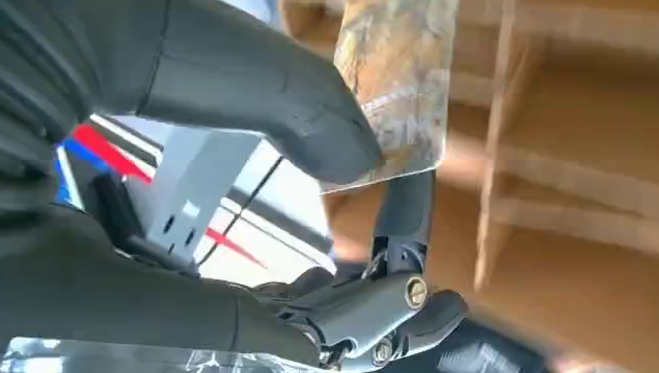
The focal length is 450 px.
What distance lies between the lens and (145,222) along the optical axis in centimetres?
121.2

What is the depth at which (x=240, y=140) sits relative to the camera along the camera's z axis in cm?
135.5

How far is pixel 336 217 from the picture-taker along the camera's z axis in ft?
0.94

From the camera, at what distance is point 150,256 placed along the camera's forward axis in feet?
3.91

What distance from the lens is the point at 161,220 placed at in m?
1.23

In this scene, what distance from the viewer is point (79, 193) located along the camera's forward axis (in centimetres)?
111.6

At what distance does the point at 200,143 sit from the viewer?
126.5 centimetres

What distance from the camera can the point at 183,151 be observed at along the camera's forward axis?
4.193 feet

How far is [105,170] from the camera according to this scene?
1.27 metres
